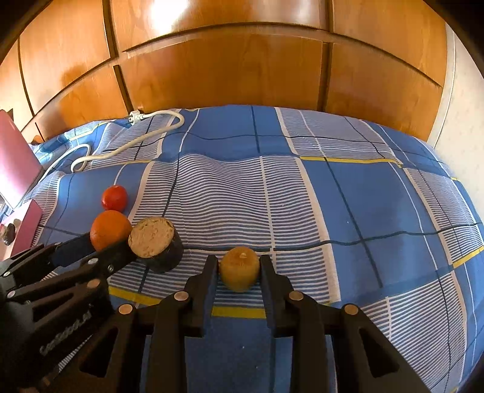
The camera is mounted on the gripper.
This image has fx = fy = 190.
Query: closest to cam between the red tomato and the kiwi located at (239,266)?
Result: The kiwi is in front.
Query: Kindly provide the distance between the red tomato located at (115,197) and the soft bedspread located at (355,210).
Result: It comes to 8.8in.
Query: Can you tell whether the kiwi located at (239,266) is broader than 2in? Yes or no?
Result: No.
